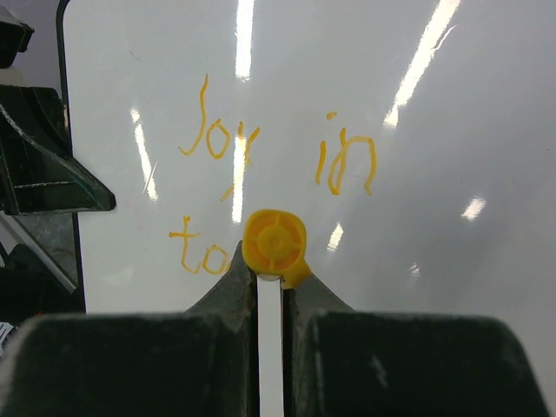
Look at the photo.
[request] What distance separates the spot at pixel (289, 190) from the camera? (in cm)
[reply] The depth is 20.4 centimetres.
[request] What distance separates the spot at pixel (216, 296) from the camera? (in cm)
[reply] The depth is 10.0 centimetres.
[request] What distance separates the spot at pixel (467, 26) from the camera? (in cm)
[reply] The depth is 15.1 centimetres.
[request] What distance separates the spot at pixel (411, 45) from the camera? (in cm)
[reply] The depth is 16.1 centimetres.
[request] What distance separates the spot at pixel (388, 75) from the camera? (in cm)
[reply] The depth is 16.8 centimetres.
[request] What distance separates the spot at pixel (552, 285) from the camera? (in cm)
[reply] The depth is 16.2 centimetres.
